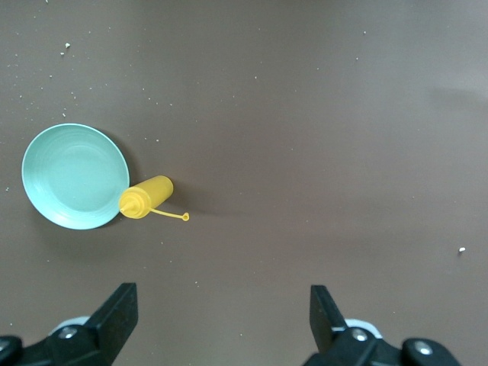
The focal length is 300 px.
What move in the plane perpendicular to the gripper's axis makes the tool tip face the yellow squeeze bottle head-on? I need it in m.
Answer:
left by 0.138 m / up by 0.008 m
In gripper-forward terms, how far away is the yellow squeeze bottle from the tips? I need it in m.
Answer:
~0.259 m
